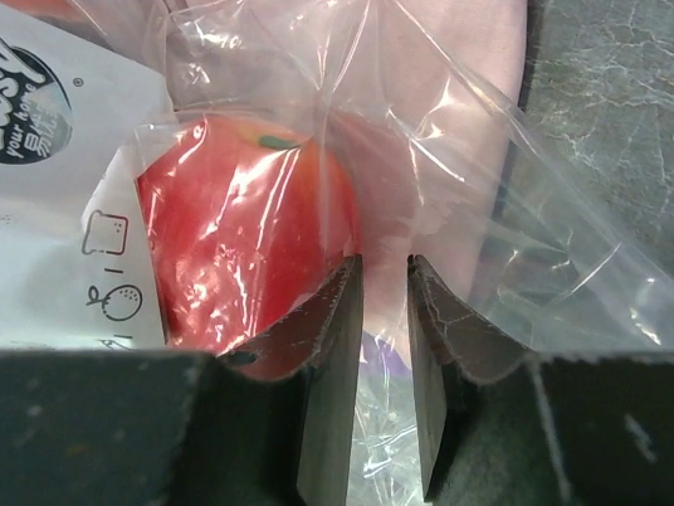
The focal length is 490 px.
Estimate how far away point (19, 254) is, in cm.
11.9
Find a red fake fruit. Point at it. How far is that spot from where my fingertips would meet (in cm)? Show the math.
Where the fingertips would meet: pixel (382, 261), depth ≈ 14.9 cm
Red fake fruit: pixel (250, 213), depth ≈ 13.8 cm
Forward = object depth − fingertip depth = 13.8 − 14.9 = -1.1 cm
Right of the fingertips ≈ -3.7 cm
Down from the fingertips ≈ -1.5 cm
Straight-line distance = √(forward² + right² + down²) = √((-1.1)² + (-3.7)² + (-1.5)²) = 4.1 cm
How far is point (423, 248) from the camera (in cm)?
16.6
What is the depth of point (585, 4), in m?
0.136
